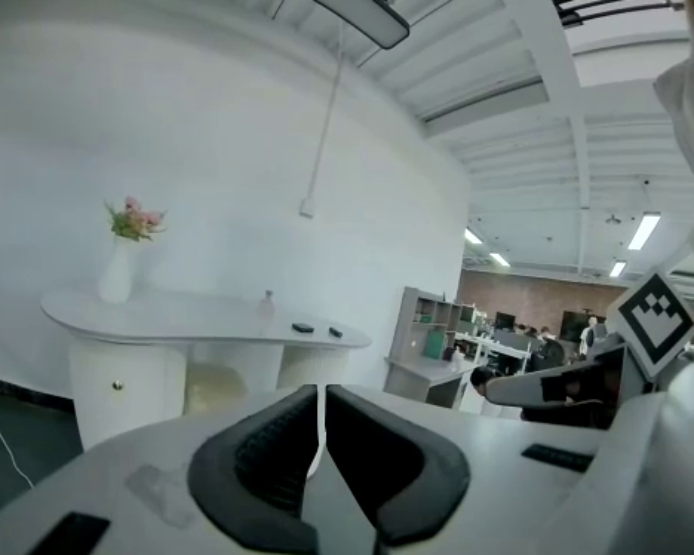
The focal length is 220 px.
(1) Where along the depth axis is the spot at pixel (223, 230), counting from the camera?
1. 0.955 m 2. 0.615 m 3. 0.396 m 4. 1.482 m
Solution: 1.
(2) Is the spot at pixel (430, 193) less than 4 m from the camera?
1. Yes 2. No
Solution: 1.
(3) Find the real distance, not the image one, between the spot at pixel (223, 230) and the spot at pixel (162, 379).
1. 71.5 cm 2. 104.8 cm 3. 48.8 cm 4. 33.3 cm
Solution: 1.
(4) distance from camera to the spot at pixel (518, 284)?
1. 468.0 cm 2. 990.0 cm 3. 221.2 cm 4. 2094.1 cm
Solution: 1.
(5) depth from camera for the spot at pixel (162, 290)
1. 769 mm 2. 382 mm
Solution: 1.
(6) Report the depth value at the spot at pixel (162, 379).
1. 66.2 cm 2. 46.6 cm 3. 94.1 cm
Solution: 2.
